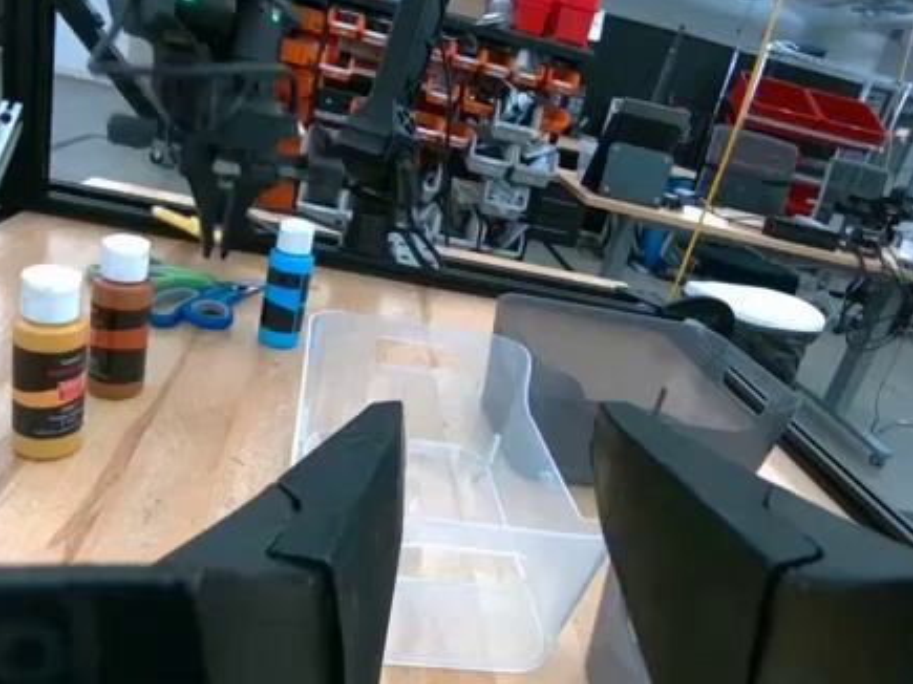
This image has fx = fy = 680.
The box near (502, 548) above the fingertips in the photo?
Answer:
no
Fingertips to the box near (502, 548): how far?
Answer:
16.7 centimeters
